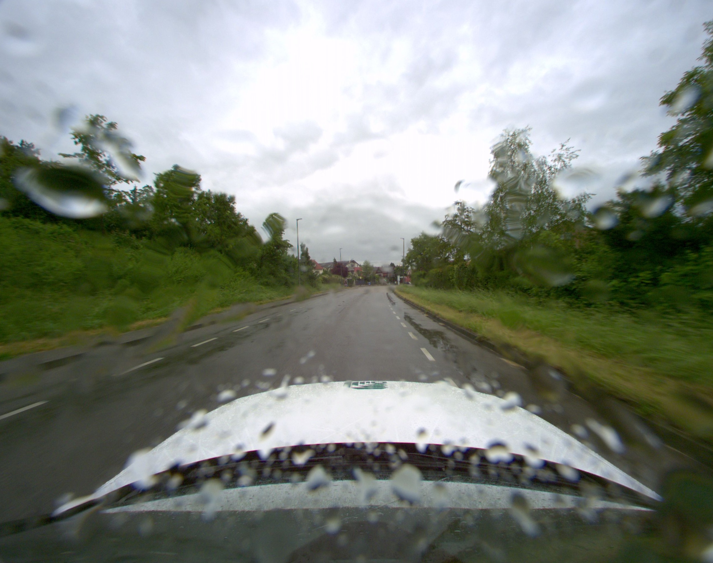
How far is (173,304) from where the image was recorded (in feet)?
38.5

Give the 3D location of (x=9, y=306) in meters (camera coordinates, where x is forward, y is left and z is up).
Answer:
(7.33, 9.67, -0.72)

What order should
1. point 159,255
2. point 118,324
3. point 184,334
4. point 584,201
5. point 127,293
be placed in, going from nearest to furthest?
point 184,334 < point 118,324 < point 127,293 < point 584,201 < point 159,255

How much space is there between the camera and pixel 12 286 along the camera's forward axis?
8073 millimetres

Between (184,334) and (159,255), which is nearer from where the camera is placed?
(184,334)

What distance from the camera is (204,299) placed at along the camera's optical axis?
45.0 feet

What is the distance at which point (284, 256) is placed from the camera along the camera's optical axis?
32004 mm

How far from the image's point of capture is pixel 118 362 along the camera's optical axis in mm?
5238

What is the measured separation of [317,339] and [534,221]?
13.0 metres

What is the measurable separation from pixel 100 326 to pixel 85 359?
2.96m

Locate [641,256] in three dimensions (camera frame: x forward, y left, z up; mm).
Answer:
(7341, -7697, 640)

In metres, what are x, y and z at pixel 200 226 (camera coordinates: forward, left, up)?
(31.54, 19.04, 6.23)

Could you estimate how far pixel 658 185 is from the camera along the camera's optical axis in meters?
7.48

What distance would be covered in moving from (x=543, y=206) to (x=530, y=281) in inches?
181

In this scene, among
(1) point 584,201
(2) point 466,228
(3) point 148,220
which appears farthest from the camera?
(2) point 466,228

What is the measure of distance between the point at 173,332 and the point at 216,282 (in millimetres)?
10906

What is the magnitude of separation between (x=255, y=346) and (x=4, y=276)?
8588 millimetres

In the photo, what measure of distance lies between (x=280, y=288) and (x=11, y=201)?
17.0 metres

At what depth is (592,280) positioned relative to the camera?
330 inches

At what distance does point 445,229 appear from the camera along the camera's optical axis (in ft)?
117

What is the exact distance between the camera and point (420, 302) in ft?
51.5

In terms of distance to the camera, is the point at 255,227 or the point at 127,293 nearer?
the point at 127,293

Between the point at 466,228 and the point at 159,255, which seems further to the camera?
the point at 466,228
